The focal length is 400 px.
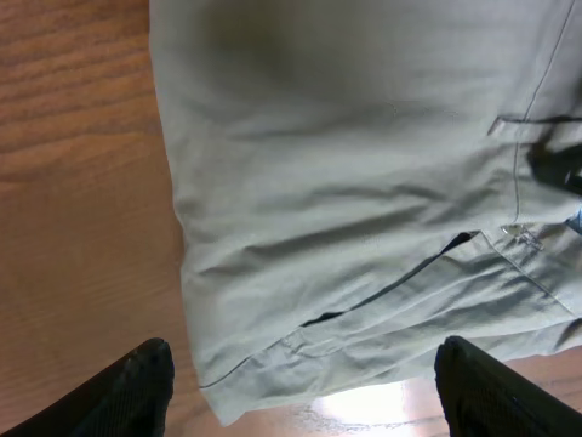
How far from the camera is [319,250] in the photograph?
201mm

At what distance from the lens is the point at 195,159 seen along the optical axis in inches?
7.87

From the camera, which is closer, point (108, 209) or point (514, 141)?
point (514, 141)

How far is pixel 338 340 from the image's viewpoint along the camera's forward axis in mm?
220

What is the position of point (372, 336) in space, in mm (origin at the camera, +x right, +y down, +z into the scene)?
(46, 67, 221)

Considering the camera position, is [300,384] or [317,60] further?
[300,384]

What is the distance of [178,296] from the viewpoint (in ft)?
0.877

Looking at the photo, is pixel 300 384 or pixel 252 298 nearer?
pixel 252 298

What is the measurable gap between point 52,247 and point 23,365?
3.65 inches

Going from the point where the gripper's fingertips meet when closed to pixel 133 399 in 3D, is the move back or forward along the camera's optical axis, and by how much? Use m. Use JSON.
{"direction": "back", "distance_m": 0.019}

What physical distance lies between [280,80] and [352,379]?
6.85 inches

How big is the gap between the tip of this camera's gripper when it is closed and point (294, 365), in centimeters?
13.9

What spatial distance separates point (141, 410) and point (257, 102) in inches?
5.75

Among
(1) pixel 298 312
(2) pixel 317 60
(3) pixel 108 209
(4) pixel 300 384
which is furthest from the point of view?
(3) pixel 108 209

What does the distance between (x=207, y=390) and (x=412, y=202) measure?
0.154m

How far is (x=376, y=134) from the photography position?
0.619ft

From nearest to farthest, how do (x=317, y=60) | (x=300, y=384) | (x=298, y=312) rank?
(x=317, y=60) < (x=298, y=312) < (x=300, y=384)

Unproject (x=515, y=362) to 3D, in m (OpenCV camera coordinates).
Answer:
(0.159, 0.102, 0.270)

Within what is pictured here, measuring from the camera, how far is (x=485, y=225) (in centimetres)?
20.1

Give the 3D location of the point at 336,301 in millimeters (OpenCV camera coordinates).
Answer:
(24, 44, 209)

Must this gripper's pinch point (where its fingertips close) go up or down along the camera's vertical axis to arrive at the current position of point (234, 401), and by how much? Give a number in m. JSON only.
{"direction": "down", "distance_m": 0.071}

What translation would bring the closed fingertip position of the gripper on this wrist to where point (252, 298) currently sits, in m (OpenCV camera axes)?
(-0.022, 0.007, 0.108)

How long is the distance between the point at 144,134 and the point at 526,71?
21.5 centimetres

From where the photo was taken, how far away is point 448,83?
18.7cm

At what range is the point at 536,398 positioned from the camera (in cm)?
6.2

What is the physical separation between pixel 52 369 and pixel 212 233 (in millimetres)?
182

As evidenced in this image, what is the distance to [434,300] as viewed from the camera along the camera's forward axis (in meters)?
0.212
